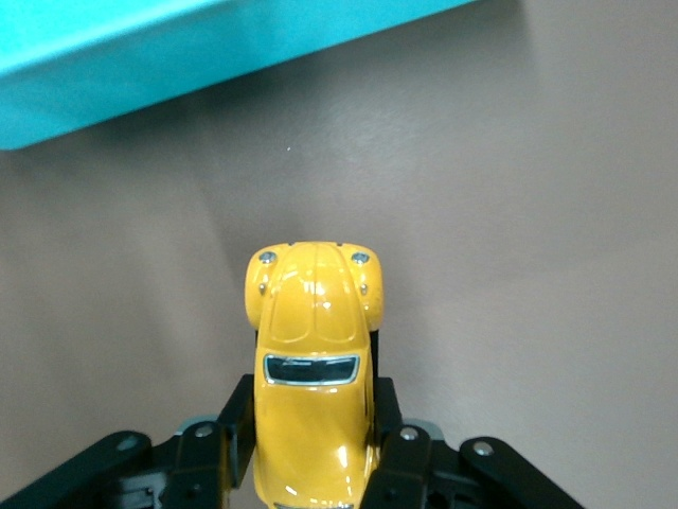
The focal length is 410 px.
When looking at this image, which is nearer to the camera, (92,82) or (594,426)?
(92,82)

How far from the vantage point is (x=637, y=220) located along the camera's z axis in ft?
0.787

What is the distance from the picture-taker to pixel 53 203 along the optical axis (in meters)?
0.239

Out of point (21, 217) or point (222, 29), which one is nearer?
point (222, 29)

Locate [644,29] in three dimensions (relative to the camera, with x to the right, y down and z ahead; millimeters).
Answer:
(165, -125, 223)

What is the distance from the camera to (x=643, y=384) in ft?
0.842

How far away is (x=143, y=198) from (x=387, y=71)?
157 mm

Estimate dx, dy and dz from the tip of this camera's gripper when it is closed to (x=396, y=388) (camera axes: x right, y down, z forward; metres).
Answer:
(0.044, 0.019, 0.093)

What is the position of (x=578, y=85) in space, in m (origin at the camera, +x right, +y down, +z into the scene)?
(0.132, -0.097, 0.228)

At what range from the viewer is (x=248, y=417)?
141mm

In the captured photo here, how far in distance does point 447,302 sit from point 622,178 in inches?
4.86

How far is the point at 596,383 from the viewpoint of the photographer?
256 mm

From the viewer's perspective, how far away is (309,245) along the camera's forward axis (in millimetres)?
144

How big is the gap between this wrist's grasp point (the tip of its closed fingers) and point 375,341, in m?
0.038

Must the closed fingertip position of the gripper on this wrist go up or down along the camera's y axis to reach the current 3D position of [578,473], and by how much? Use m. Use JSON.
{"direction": "down", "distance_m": 0.078}

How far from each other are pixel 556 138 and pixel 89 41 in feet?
0.747

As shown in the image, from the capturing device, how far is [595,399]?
0.847 feet

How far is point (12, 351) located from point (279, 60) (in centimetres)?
24.0

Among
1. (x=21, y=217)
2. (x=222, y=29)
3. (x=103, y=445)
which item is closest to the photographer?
(x=103, y=445)

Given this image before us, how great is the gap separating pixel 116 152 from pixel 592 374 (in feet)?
1.041

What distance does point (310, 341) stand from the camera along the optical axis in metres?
0.129

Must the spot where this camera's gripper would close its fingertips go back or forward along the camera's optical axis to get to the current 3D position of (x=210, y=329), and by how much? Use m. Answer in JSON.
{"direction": "forward", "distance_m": 0.087}

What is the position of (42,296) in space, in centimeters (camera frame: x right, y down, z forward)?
(-18.3, 2.3, 24.8)

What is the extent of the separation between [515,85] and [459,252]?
0.323 feet

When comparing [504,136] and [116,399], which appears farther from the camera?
[116,399]

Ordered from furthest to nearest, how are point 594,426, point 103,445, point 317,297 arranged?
point 594,426
point 317,297
point 103,445

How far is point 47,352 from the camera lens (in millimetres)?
254
